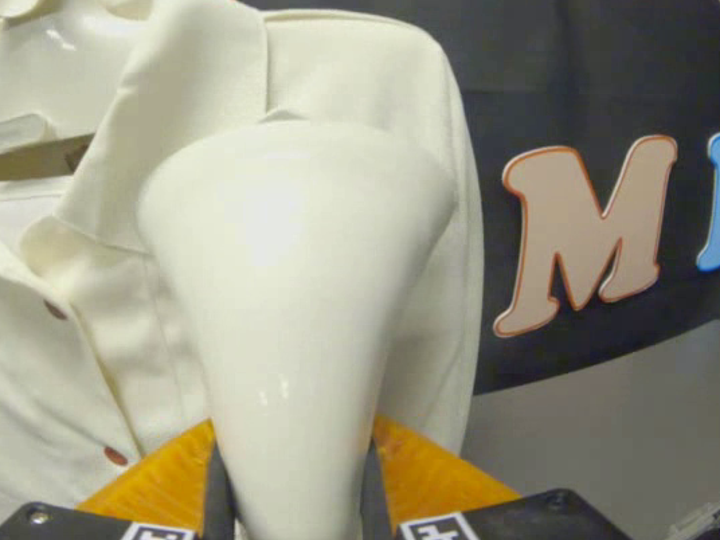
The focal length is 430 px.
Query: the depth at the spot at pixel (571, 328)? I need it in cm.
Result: 61.6 cm
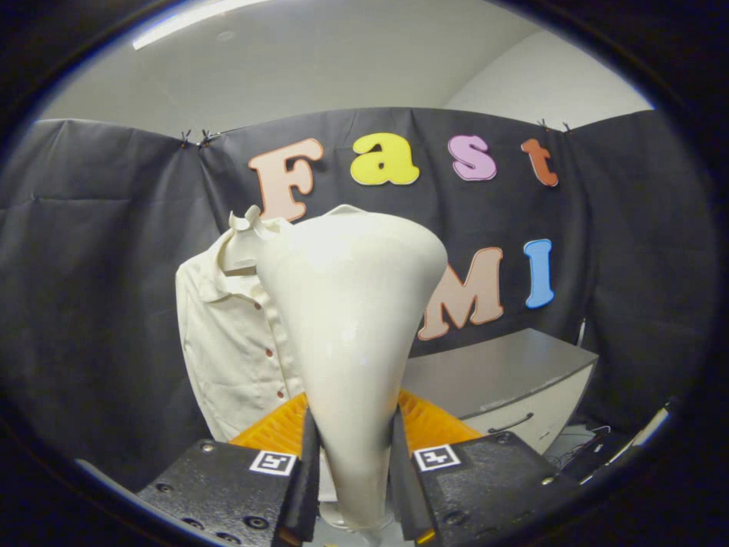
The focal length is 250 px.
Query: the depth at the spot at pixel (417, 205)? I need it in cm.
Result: 74.9 cm
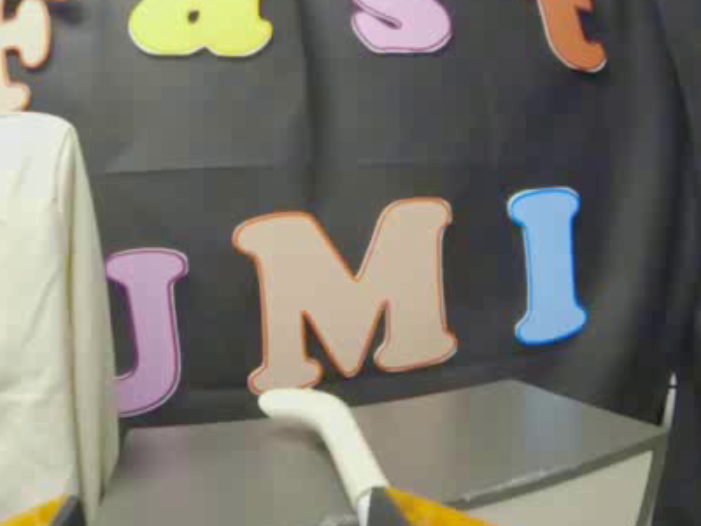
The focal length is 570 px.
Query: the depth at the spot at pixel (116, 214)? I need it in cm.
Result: 79.6 cm
